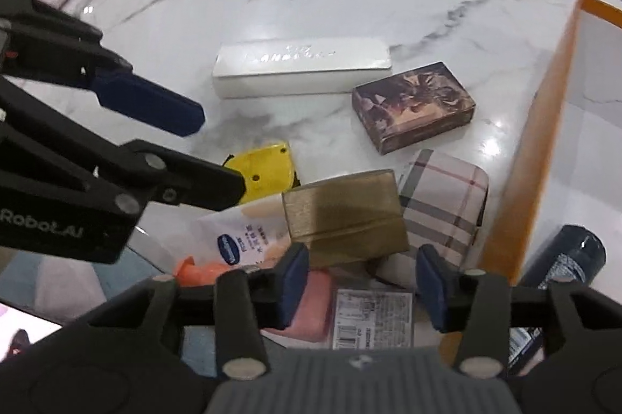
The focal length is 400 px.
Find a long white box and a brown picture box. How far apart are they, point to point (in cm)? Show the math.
Long white box: pixel (300, 63), depth ~ 33.3 cm
Brown picture box: pixel (413, 107), depth ~ 31.5 cm
Gap in the image plane ~ 10.1 cm
Depth gap = 33.3 - 31.5 = 1.8 cm
Straight-line distance = sqrt(gap in the image plane**2 + depth gap**2) = sqrt(10.1**2 + 1.8**2) = 10.3 cm
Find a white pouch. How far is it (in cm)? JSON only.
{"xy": [245, 231], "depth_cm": 24.9}
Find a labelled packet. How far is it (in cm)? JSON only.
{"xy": [370, 316], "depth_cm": 20.3}
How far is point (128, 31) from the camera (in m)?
0.414
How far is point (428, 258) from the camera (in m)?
0.127
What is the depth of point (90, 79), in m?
0.136
